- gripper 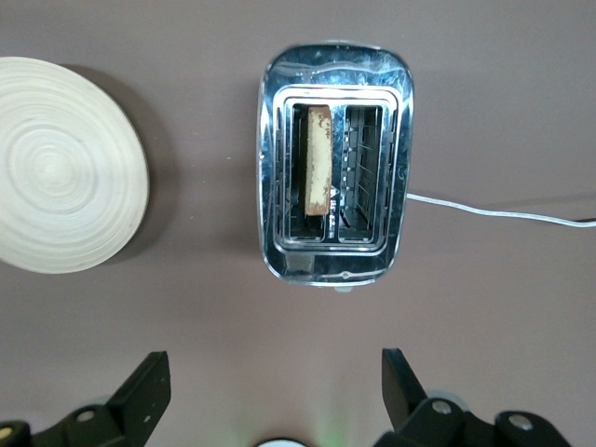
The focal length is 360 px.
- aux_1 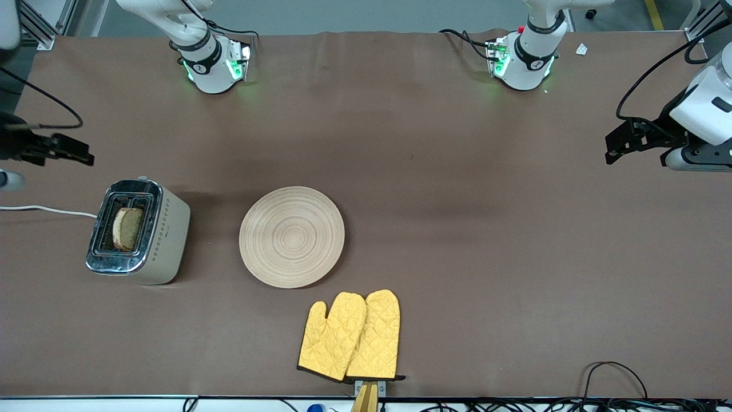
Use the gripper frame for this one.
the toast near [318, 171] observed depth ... 333 mm
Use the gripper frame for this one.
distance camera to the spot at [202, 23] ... 488 mm
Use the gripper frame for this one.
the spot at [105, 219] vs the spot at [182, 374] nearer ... The spot at [105, 219]
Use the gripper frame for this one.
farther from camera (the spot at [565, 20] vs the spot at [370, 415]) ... The spot at [370, 415]
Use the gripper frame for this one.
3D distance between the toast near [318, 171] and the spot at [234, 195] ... 249 mm
